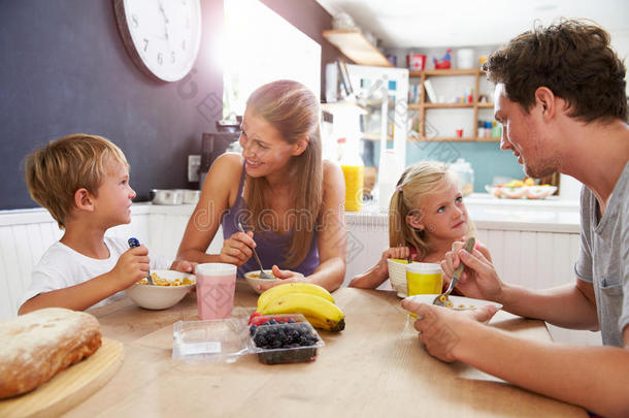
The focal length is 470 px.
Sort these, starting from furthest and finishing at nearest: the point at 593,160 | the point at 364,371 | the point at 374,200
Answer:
the point at 374,200 → the point at 593,160 → the point at 364,371

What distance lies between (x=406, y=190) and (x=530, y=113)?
0.80 m

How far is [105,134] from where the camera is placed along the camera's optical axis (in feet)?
7.17

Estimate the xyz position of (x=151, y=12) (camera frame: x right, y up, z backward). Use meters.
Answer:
(-0.83, 0.99, -2.39)

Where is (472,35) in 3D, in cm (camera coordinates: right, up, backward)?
(212, 232, -635)

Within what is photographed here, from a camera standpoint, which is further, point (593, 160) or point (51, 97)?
point (51, 97)

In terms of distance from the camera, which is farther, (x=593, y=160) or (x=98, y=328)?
(x=593, y=160)

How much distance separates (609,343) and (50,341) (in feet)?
3.75

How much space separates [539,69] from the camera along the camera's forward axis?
101 cm

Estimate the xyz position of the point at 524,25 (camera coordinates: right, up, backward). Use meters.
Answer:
(2.58, 2.26, -5.82)

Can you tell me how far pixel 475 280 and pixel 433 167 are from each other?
707mm

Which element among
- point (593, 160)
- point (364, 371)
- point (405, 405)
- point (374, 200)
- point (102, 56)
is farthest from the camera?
point (374, 200)

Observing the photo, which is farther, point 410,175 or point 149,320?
point 410,175

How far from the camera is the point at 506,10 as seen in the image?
5.24 m

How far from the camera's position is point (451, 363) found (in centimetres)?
83

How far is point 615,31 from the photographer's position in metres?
6.12

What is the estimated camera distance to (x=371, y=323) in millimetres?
1061

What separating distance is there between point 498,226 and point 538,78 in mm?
1340

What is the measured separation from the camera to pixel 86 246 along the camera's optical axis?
4.59 feet

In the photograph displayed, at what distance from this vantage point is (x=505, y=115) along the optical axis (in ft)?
3.63

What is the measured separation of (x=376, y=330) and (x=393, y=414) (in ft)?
1.23

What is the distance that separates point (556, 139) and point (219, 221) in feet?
3.78

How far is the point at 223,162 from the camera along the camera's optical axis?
178cm
